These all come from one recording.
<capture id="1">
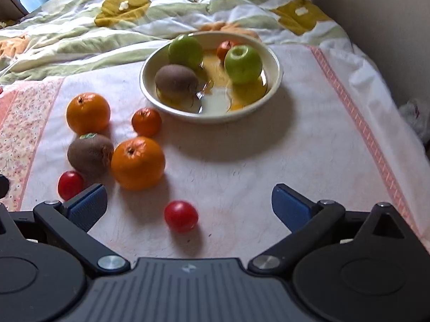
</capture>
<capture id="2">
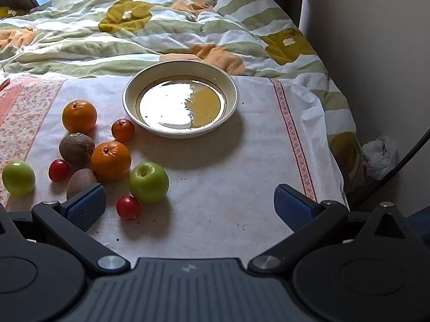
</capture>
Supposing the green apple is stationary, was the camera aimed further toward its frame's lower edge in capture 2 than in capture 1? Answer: no
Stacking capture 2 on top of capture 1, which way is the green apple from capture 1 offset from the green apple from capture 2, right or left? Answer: right
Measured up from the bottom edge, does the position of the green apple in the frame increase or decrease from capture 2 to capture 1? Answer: increase
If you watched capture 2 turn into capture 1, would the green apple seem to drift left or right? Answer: right
